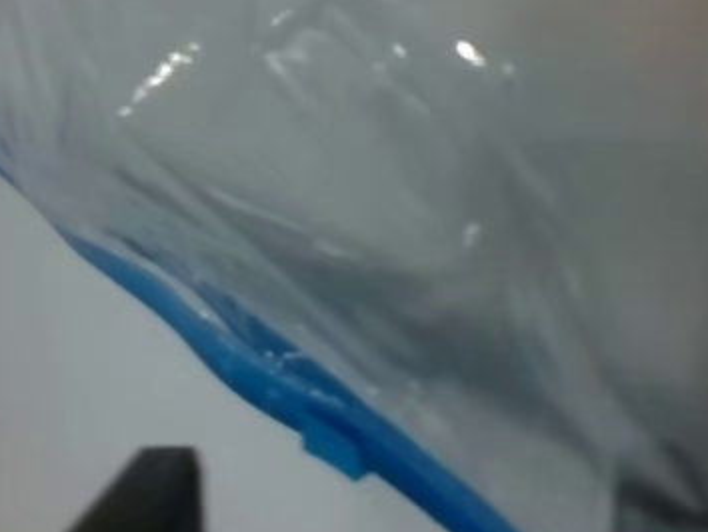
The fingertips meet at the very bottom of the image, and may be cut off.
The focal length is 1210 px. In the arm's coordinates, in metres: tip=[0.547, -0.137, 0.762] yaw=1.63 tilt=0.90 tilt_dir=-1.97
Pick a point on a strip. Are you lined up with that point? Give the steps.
Strip: at (227, 339)
Spot straight below the gripper: (614, 463)
Offset right in the image: about -0.076 m
Offset up in the image: about 0.007 m
Image right, in the arm's axes = (cos(yaw), sin(yaw)) = (cos(1.63), sin(1.63)) = (-0.059, 0.998)
Image up, in the arm's axes = (-sin(yaw), cos(yaw)) = (-0.998, -0.059)
Move = offset right * image right + offset up * image up = -0.076 * (-0.059, 0.998) + 0.007 * (-0.998, -0.059) = (-0.003, -0.076) m
Goal = tip + move = (0.547, -0.137) + (-0.003, -0.076) = (0.544, -0.213) m
Distance to move = sqrt((-0.003)^2 + (-0.076)^2) = 0.076 m
Lined up (within 0.02 m)? 0.076 >= 0.02, so no
